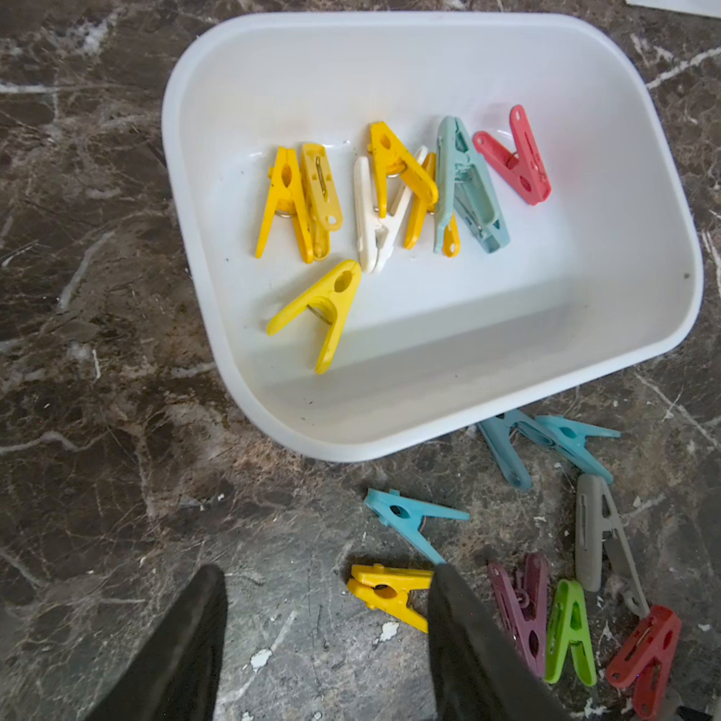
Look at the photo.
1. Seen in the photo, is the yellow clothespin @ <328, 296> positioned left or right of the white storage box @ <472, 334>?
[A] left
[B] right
A
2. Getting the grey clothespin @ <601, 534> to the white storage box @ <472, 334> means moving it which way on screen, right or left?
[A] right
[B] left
B
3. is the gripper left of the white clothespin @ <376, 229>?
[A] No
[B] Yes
B
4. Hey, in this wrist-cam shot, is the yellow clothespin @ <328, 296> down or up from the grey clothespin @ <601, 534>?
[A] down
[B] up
B
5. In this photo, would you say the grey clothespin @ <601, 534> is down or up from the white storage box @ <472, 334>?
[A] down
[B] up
A
